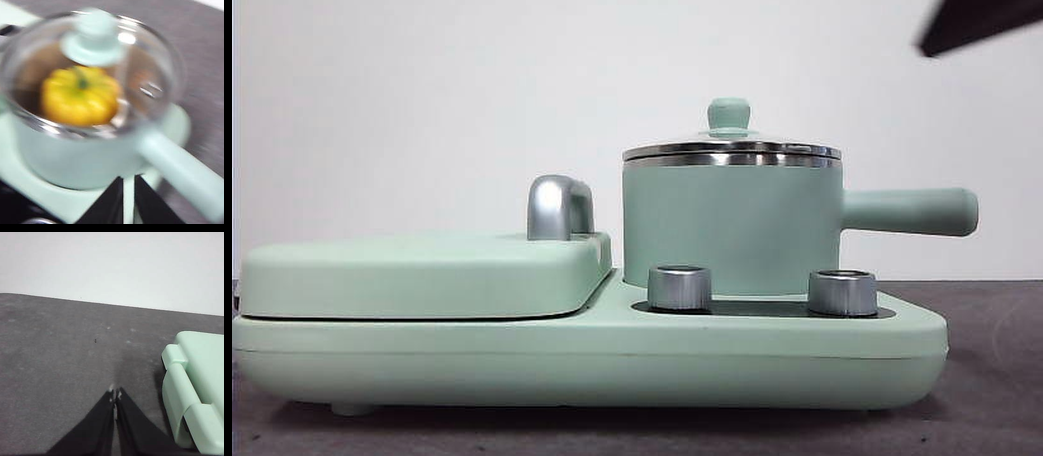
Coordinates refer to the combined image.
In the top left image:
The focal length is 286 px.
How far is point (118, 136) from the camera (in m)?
0.211
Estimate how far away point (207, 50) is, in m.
0.537
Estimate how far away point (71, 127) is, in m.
0.206
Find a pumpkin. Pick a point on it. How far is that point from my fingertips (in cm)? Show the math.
Where the fingertips would meet: at (130, 185), depth ≈ 12.3 cm
Pumpkin: at (80, 96), depth ≈ 27.8 cm
Ahead = object depth − fingertip depth = 27.8 − 12.3 = 15.5 cm
Right of the fingertips ≈ -4.8 cm
Down from the fingertips ≈ -4.9 cm
Distance = √(ahead² + right² + down²) = √(15.5² + (-4.8)² + (-4.9)²) = 16.9 cm
